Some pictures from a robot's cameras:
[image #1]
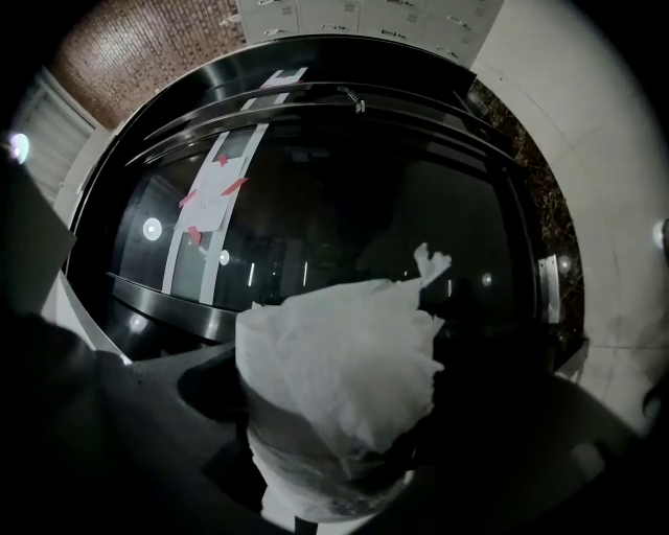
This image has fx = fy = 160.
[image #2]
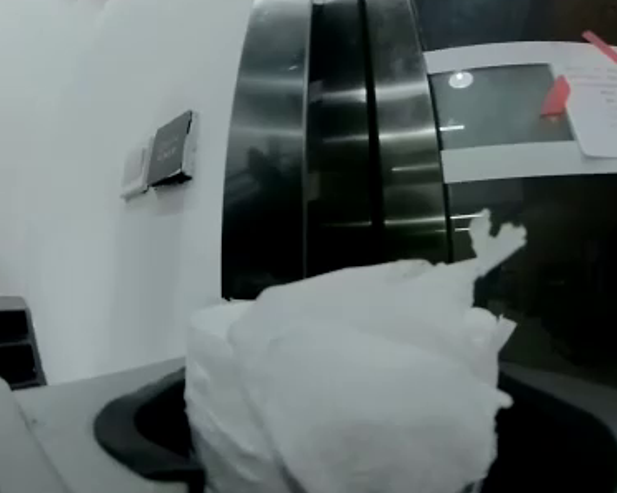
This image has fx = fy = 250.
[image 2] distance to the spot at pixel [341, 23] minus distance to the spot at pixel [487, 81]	11 cm
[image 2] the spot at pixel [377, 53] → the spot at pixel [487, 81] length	20 cm
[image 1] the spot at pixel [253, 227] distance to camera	40 cm
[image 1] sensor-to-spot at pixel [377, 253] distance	38 cm
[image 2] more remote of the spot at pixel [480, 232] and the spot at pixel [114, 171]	the spot at pixel [114, 171]
